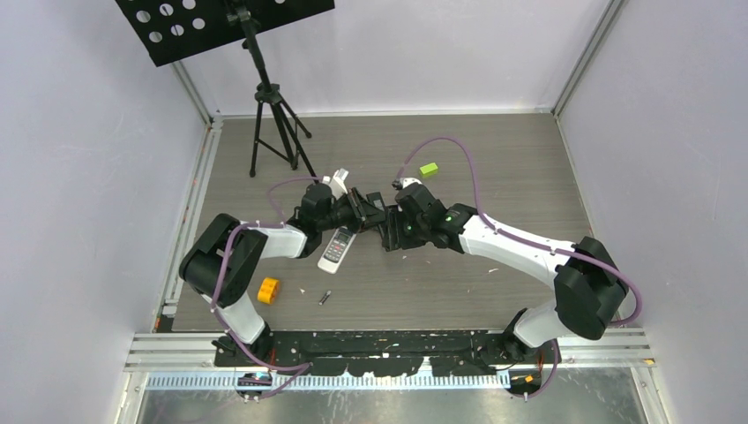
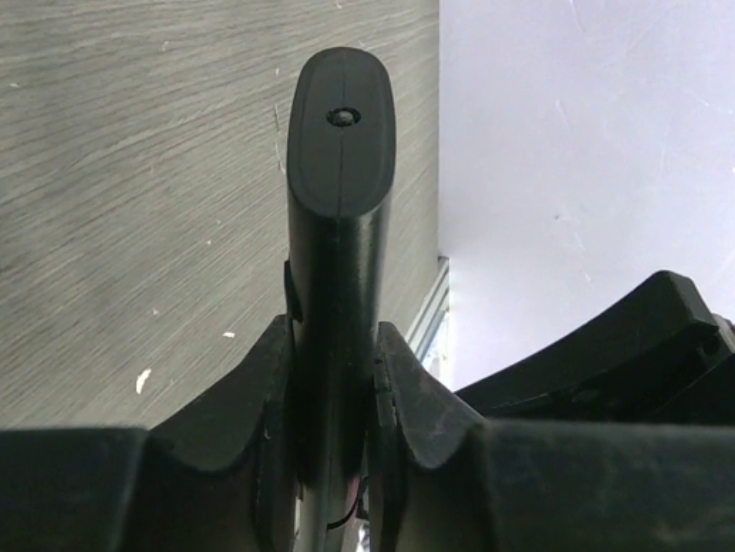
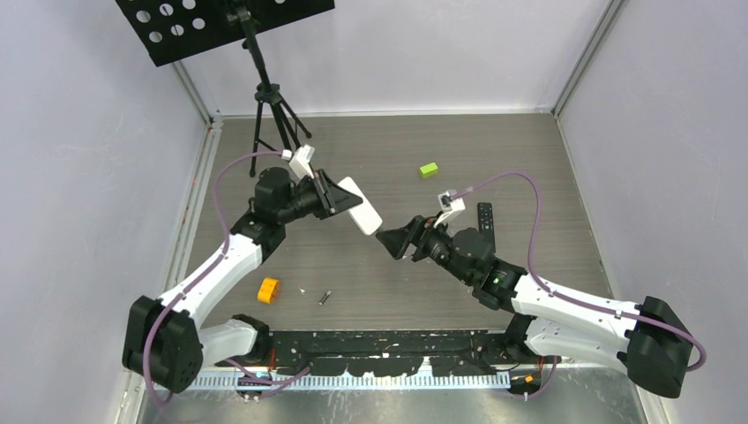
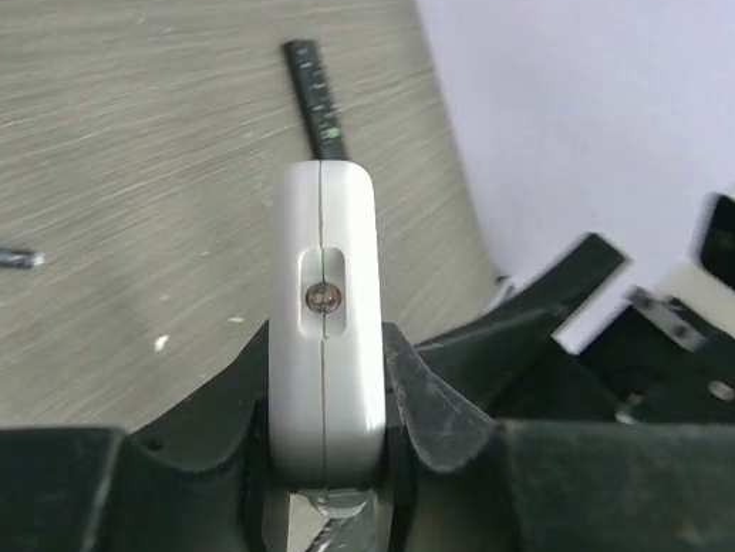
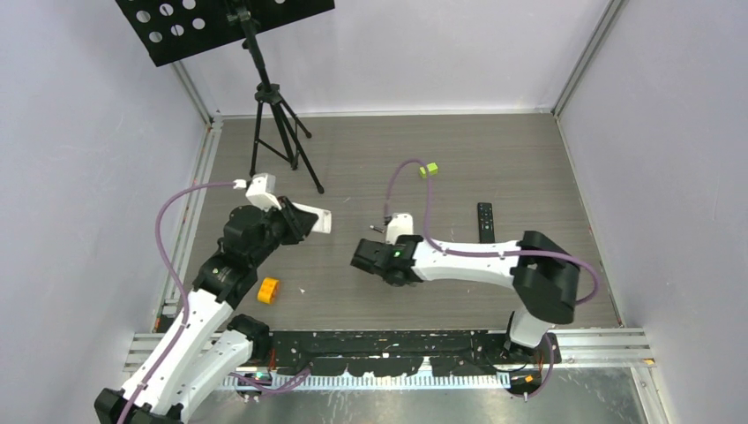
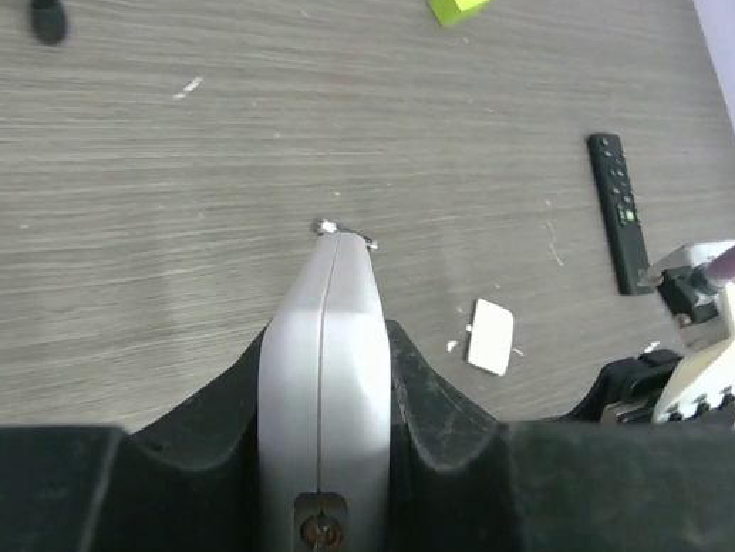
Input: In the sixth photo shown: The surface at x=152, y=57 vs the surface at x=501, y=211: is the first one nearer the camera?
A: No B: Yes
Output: B: Yes
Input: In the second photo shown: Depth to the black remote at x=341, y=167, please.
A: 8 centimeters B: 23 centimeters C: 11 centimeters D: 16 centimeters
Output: A: 8 centimeters
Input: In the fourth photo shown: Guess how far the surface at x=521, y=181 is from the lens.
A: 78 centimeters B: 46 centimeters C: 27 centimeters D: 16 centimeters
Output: A: 78 centimeters
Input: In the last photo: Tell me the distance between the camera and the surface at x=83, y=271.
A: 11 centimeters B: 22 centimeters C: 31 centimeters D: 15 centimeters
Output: C: 31 centimeters
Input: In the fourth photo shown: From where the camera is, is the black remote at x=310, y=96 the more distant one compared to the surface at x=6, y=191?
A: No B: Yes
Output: B: Yes
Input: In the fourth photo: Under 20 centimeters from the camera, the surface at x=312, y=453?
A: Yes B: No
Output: A: Yes
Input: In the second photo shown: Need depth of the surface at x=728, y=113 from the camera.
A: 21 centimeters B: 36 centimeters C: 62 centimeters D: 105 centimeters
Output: C: 62 centimeters
